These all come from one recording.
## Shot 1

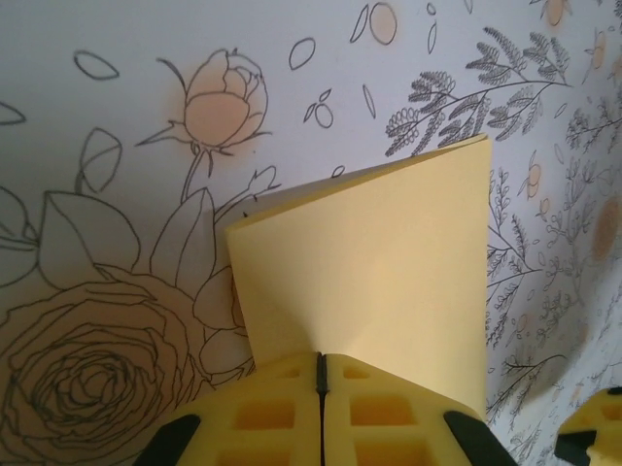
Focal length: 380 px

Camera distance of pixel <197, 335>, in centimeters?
Approx. 7.9 cm.

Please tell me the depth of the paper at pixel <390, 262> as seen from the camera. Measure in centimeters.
Approx. 10.8 cm.

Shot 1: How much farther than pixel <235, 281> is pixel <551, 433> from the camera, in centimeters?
Approx. 15.6 cm.

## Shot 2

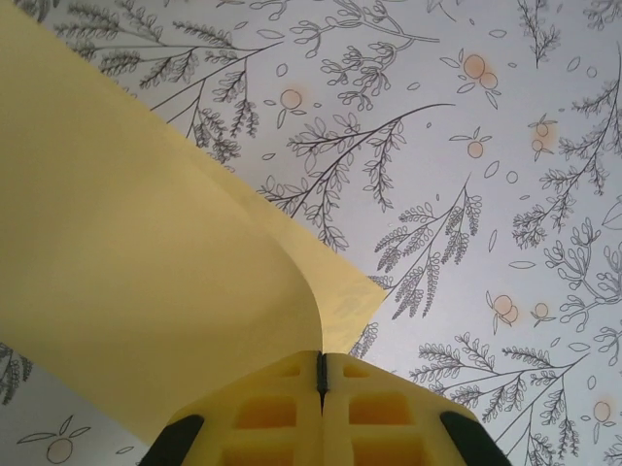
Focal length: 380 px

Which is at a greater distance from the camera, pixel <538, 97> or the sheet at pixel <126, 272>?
Pixel <538, 97>.

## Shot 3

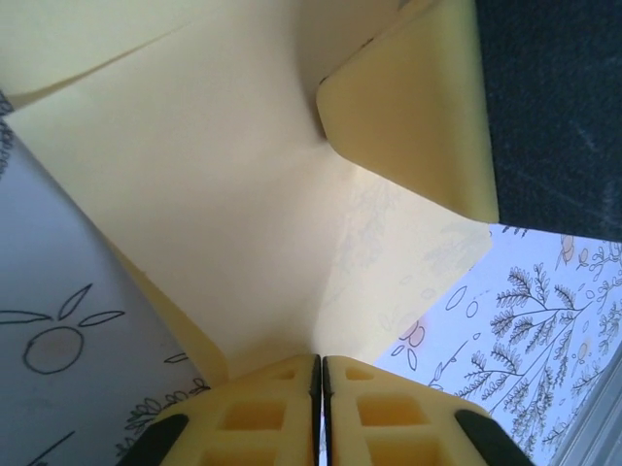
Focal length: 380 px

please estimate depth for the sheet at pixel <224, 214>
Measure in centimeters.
Approx. 7.6 cm.

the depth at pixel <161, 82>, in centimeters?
Approx. 6.6 cm.

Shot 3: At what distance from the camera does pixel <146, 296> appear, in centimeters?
Approx. 7.0 cm.

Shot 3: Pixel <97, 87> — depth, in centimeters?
Approx. 6.1 cm.

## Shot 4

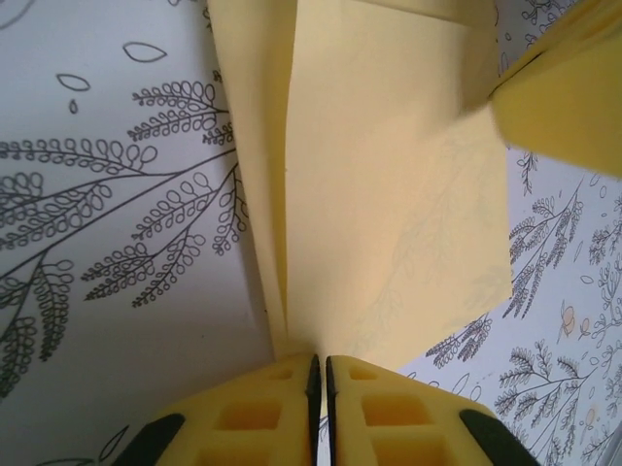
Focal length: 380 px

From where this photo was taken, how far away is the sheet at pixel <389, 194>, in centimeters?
Approx. 10.3 cm.

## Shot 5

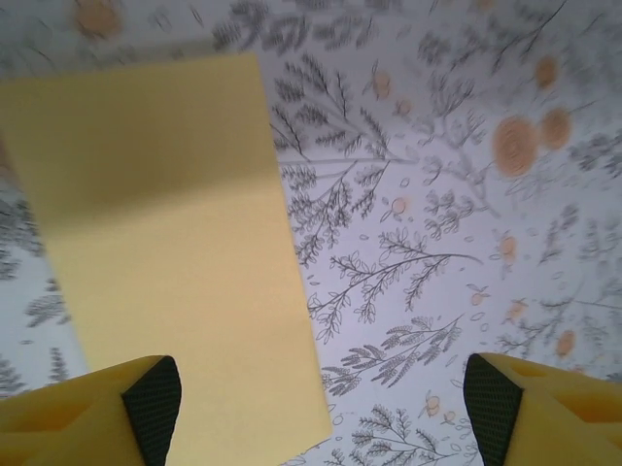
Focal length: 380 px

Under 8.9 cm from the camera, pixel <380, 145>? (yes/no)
No.

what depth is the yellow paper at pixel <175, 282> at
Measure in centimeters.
Approx. 17.6 cm.

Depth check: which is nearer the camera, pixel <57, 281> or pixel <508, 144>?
Pixel <57, 281>.

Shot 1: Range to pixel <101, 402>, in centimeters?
Approx. 7.0 cm.

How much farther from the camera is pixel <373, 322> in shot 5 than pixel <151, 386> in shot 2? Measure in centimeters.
8.0 cm.

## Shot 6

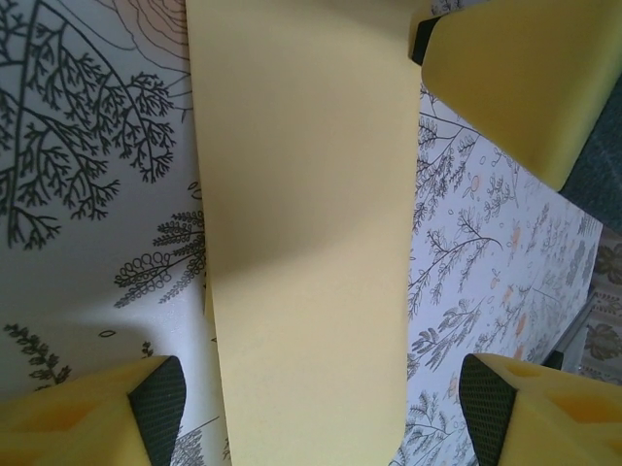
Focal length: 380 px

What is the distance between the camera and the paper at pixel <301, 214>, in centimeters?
Approx. 12.0 cm.

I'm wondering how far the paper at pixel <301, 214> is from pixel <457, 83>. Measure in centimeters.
Approx. 5.9 cm.

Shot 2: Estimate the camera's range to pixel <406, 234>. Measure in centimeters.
Approx. 16.7 cm.

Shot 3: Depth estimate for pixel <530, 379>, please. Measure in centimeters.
Approx. 16.5 cm.

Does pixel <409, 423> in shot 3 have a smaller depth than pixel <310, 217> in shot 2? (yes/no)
Yes.

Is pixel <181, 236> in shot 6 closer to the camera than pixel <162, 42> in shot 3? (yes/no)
No.

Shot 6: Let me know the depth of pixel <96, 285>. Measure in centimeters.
Approx. 8.3 cm.

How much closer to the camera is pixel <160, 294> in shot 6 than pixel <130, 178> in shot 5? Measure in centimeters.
7.0 cm.

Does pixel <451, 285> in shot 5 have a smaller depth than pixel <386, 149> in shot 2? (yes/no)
No.

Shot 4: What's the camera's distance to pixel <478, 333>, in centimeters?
Approx. 13.3 cm.

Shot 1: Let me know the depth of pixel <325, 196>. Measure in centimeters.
Approx. 8.9 cm.

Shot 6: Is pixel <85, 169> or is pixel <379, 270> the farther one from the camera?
Pixel <379, 270>.

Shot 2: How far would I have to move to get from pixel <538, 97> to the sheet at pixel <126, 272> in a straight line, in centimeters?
Approx. 20.8 cm.

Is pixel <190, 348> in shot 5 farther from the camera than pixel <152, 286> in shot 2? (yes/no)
Yes.

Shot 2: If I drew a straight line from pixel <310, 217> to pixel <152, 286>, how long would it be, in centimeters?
Approx. 6.8 cm.

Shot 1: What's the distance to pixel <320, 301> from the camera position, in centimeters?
Approx. 9.5 cm.

